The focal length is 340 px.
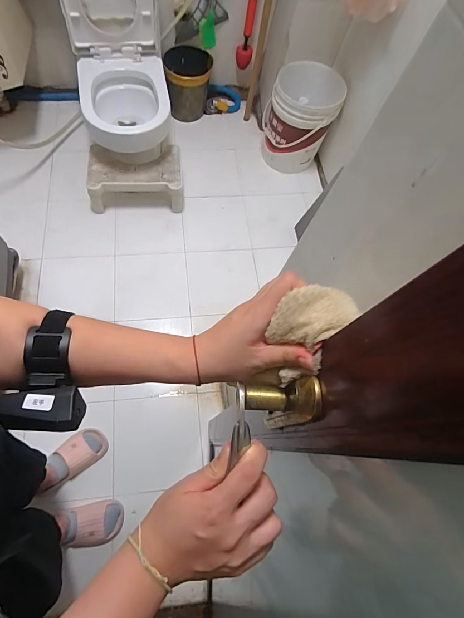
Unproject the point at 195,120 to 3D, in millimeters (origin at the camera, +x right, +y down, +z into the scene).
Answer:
(-207, -1035, 1815)

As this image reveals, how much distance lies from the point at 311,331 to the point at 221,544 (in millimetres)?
179

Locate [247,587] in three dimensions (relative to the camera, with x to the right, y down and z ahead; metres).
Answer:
(0.042, 0.854, 1.086)

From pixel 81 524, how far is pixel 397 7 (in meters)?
1.990

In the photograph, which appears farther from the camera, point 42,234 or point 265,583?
point 42,234

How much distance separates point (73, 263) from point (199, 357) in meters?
1.339

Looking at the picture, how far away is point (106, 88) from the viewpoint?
4.444 feet

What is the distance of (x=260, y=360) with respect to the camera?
29.8cm

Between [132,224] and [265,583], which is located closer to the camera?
[265,583]

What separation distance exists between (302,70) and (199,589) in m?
2.067

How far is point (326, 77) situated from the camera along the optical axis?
1.543 meters

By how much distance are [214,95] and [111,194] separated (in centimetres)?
92.0

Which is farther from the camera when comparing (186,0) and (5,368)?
(186,0)

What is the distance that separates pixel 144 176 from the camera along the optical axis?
1395mm

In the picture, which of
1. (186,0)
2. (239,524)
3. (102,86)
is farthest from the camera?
(186,0)

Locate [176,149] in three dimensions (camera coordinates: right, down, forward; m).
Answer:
(-0.262, -0.745, 1.541)

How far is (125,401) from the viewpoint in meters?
1.255

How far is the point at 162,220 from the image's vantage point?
155.3 cm

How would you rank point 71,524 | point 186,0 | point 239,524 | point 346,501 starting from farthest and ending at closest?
1. point 186,0
2. point 71,524
3. point 346,501
4. point 239,524

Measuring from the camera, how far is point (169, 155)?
58.37 inches

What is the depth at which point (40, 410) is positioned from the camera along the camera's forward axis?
26.8cm

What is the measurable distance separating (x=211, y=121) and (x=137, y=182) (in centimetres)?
74.6

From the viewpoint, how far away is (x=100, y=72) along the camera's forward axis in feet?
4.445
